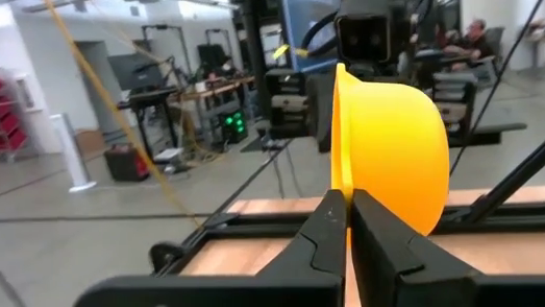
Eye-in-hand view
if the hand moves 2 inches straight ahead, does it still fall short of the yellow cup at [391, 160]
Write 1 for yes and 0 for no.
0
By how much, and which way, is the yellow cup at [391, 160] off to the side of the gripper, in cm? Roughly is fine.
About 2 centimeters to the right.
